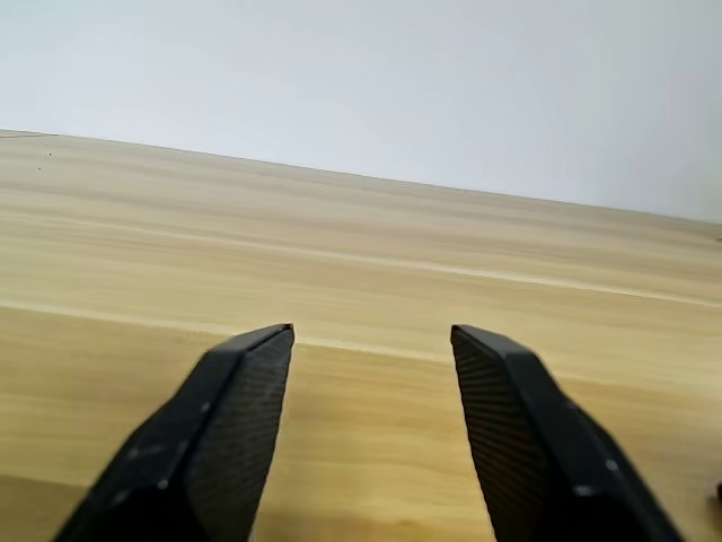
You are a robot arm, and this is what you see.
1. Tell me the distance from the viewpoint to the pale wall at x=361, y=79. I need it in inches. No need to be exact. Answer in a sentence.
Relative to the camera, the pale wall at x=361, y=79 sits at a depth of 18 in.
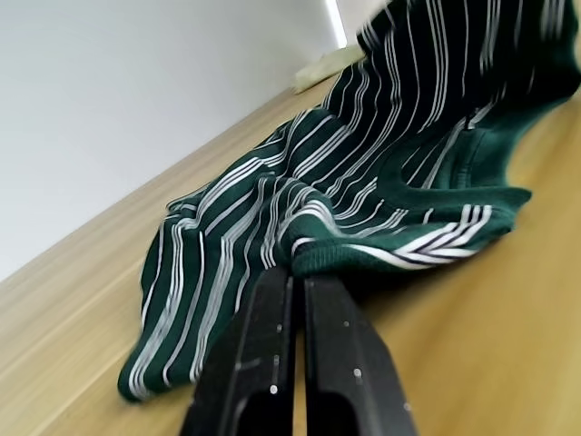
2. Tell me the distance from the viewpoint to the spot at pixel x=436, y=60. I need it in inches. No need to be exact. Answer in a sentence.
Relative to the camera, the spot at pixel x=436, y=60 sits at a depth of 8 in.
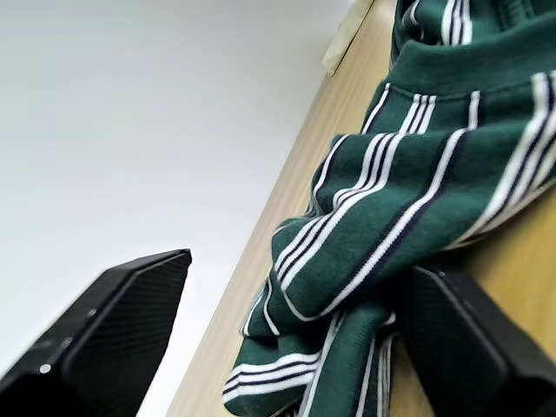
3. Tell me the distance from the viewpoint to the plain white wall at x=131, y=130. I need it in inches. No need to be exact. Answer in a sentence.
Relative to the camera, the plain white wall at x=131, y=130 sits at a depth of 22 in.
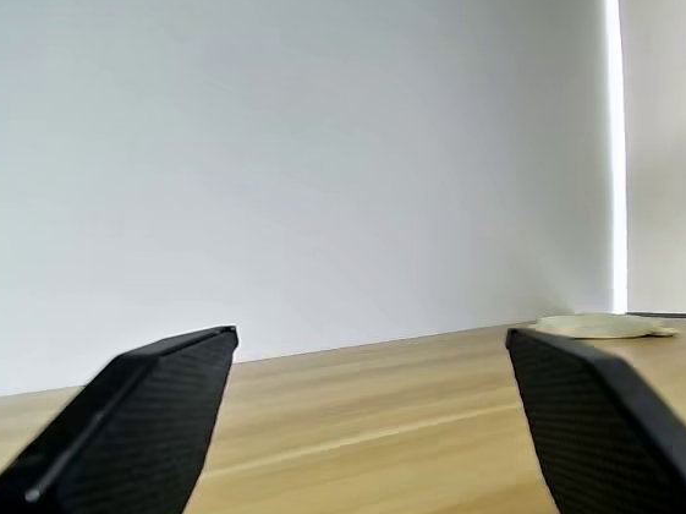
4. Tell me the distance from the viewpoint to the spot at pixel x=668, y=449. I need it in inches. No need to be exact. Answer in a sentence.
Relative to the camera, the spot at pixel x=668, y=449 sits at a depth of 2 in.
